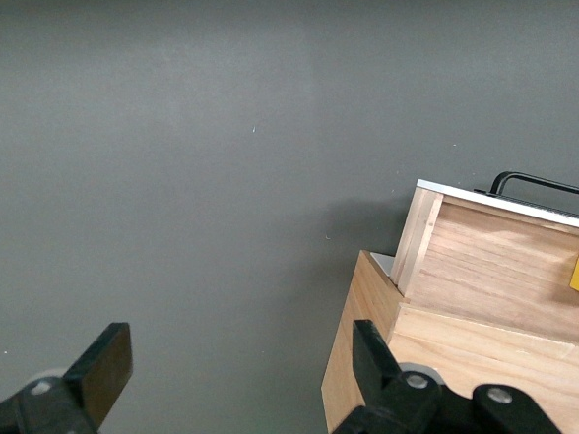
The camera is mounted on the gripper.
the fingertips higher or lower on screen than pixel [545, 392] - higher
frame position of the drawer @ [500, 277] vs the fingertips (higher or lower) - higher
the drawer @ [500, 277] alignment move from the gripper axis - right 30.5 centimetres / down 6.0 centimetres
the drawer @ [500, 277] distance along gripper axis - 31.0 centimetres
